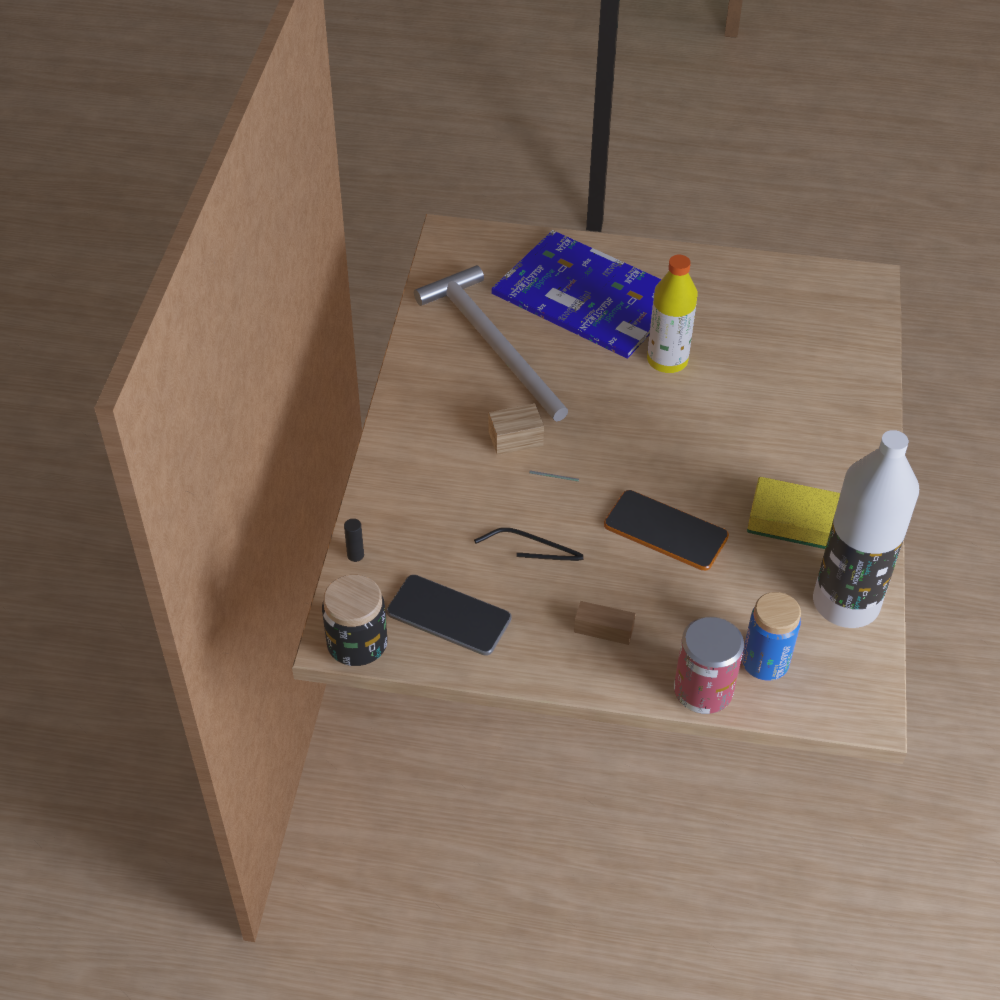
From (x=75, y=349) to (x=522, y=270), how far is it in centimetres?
148.5

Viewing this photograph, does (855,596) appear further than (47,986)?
No

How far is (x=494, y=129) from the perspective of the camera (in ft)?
13.285

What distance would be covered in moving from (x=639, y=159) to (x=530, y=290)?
171.4 centimetres

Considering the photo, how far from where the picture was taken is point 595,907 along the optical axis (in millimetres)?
2639

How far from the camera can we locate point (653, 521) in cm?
208.9

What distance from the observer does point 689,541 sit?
206.7cm

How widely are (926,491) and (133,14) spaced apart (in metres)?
2.628

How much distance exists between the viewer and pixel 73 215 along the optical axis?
3811mm

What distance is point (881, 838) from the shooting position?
2.728 meters

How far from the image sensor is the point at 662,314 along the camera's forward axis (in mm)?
2202

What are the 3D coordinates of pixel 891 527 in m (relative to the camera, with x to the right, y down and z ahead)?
(0.465, 0.033, 1.833)

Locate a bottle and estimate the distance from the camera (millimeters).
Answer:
(672, 318), 2200 millimeters

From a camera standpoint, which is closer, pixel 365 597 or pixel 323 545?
pixel 365 597

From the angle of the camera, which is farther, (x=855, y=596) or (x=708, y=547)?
(x=708, y=547)

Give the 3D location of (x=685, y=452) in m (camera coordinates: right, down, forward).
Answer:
(0.262, -0.067, 2.182)

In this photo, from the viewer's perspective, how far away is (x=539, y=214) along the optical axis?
3.827 m

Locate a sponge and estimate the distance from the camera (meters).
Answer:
(792, 512), 2.063 meters

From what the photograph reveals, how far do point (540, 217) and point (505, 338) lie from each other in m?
1.592
